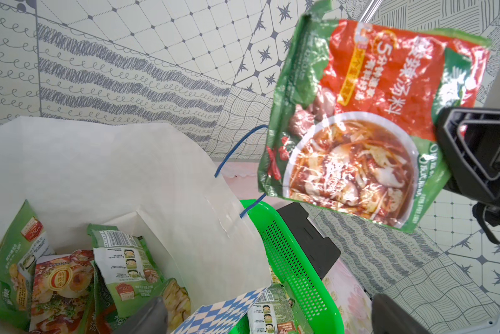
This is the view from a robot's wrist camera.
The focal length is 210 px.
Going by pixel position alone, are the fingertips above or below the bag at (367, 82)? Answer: below
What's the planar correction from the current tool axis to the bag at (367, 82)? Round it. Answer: 0.06 metres to the right / 0.08 metres up
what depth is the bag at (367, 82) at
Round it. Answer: 0.14 metres
